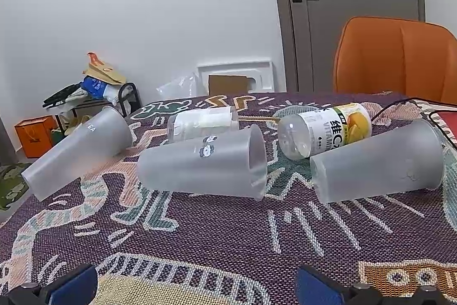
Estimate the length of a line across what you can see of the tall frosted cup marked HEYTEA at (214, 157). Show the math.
Actual size ≈ 15.8 cm
Edges: (142, 151), (266, 163)
Apparent size = √((266 − 142)² + (163 − 151)²) = 125 px
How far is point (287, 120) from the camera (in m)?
0.40
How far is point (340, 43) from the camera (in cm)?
70.9
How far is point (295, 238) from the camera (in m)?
0.30
